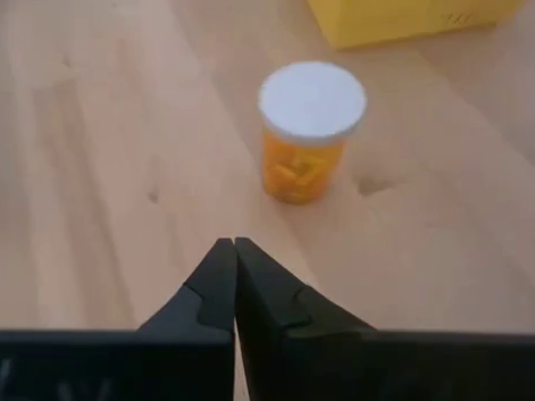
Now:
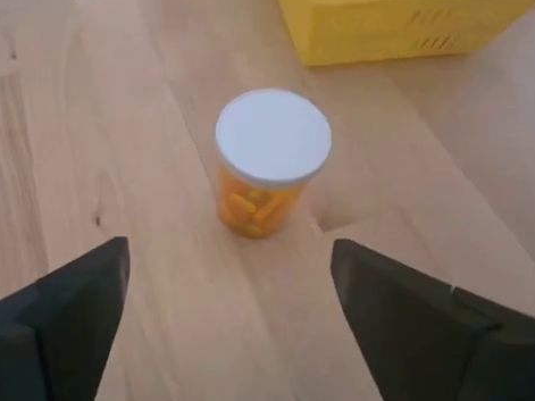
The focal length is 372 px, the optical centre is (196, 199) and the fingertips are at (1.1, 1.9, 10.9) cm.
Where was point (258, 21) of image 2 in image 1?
[286, 13]
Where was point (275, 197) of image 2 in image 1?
[316, 166]
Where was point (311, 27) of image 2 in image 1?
[338, 11]
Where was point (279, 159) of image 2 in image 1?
[319, 117]
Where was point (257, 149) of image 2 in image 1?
[299, 113]
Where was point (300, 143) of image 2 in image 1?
[337, 104]
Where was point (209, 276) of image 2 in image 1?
[259, 240]
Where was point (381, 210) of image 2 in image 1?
[417, 171]
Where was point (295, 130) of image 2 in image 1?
[332, 93]
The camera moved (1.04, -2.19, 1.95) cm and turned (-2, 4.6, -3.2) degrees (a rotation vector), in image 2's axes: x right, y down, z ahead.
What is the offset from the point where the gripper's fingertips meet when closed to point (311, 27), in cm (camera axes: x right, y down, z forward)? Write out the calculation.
In image 1: (338, 11)
Lens distortion: small
With the camera's turn undone = (338, 11) rotated by (2, -4.6, 3.2) degrees = (317, 7)
Parallax in y = 7 - 27 = -20 px
Pixels from centre = 7 - 199 = -192 px
Depth = (focal length * move down - pixels from centre * move ahead) / parallax = (372 * (-2.19) - (-192) * 1.95) / (-20) = (-814.68 - (-374.4)) / (-20) = -440.28 / (-20) = 22.0 cm
Right of the camera = (x - centre x) * depth / focal length = (311 - 196) * 22.0 / 372 = 6.8 cm
Down from the camera = (y - centre y) * depth / focal length = (27 - 199) * 22.0 / 372 = -10.2 cm
Offset = (right, down, depth) - fingertips = (6.8, -10.2, 22.0) - (1.1, 1.9, 10.9) = (5.7, -12.1, 11.1) cm
Would closing now pinch that exact spot? no
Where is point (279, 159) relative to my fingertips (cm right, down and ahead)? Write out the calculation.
In image 1: (319, 117)
Lens distortion: small
With the camera's turn undone = (319, 117) rotated by (2, -4.6, 3.2) degrees = (292, 111)
Parallax in y = 111 - 159 = -48 px
Pixels from centre = 111 - 199 = -88 px
Depth = (focal length * move down - pixels from centre * move ahead) / parallax = (372 * (-2.19) - (-88) * 1.95) / (-48) = (-814.68 - (-171.6)) / (-48) = -643.08 / (-48) = 13.4 cm
Right of the camera = (x - centre x) * depth / focal length = (279 - 196) * 13.4 / 372 = 3.0 cm
Down from the camera = (y - centre y) * depth / focal length = (159 - 199) * 13.4 / 372 = -1.4 cm
Offset = (right, down, depth) - fingertips = (3.0, -1.4, 13.4) - (1.1, 1.9, 10.9) = (1.9, -3.3, 2.5) cm
Would closing now pinch that exact spot? no
